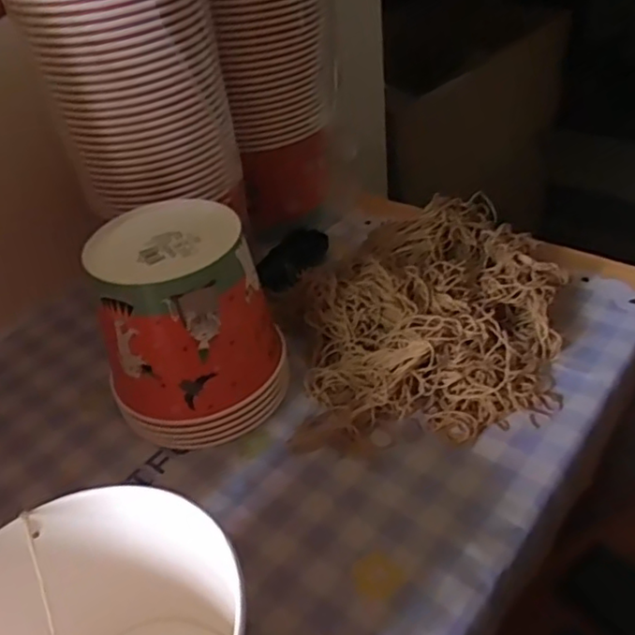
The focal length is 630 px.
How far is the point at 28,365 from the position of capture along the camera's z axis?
679 millimetres

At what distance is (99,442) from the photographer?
58.6 cm

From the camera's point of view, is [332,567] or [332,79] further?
[332,79]

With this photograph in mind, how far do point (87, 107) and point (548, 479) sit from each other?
0.49 metres

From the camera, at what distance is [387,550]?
46.6cm

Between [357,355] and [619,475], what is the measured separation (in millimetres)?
581

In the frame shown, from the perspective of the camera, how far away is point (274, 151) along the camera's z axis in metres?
0.76

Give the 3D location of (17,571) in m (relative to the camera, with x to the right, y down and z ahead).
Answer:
(-0.163, 0.138, 0.344)

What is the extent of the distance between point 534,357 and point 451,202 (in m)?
0.21

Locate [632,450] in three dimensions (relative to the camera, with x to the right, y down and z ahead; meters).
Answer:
(0.462, 0.195, 0.929)

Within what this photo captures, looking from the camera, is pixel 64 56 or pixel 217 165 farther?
pixel 217 165

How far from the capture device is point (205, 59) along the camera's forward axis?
1.900 ft

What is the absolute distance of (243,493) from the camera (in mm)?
523

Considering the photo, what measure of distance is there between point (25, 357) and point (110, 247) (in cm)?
24.1

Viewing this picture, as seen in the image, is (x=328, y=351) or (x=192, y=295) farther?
(x=328, y=351)

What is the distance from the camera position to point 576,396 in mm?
561

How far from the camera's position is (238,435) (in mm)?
573

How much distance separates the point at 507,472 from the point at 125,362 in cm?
32.3

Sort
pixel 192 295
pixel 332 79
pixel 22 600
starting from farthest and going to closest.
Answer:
1. pixel 332 79
2. pixel 192 295
3. pixel 22 600

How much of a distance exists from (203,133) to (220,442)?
286 millimetres

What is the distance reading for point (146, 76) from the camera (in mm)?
545

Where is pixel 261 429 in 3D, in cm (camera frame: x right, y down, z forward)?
(-5.1, 10.2, 57.7)

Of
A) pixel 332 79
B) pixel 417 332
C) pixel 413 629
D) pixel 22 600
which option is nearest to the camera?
pixel 22 600
